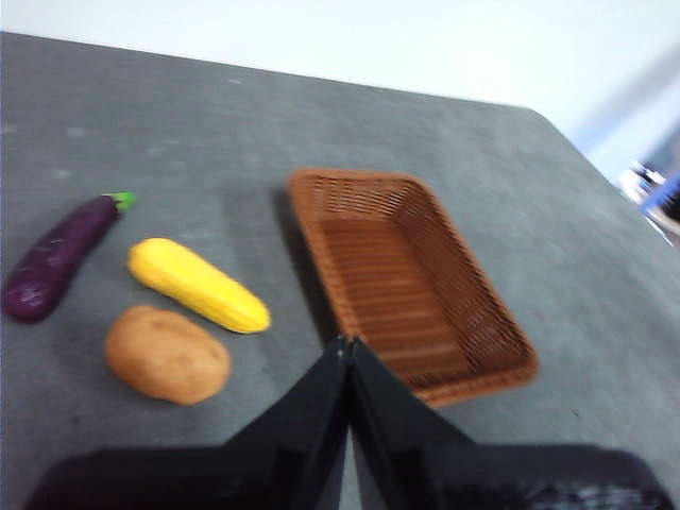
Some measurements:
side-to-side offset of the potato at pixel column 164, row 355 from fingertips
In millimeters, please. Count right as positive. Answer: -131
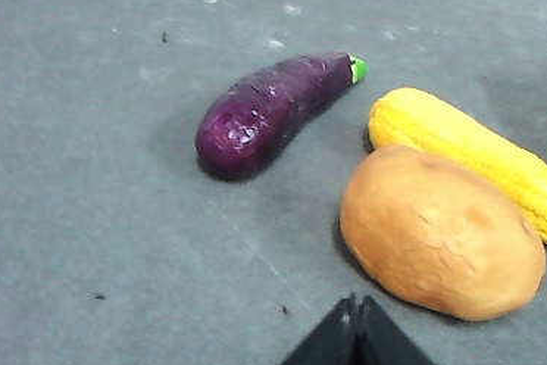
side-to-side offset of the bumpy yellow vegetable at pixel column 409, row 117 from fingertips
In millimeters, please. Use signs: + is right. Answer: 28
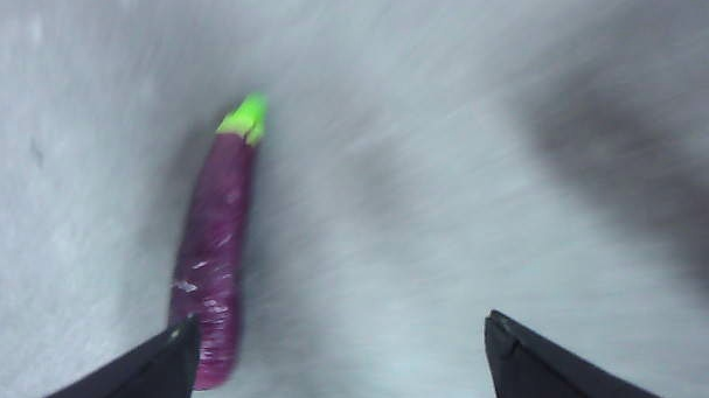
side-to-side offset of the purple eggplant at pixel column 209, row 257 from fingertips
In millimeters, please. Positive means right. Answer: -72
